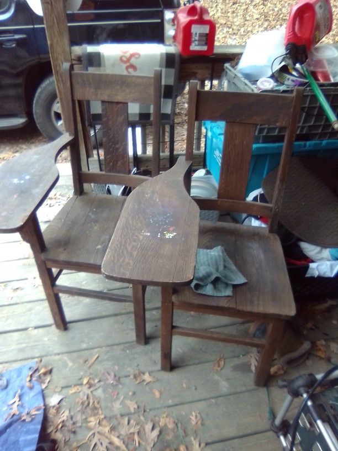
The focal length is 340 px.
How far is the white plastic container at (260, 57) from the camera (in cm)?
159.1
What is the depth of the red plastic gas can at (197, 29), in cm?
167.9
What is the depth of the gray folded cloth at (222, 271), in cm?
118.7
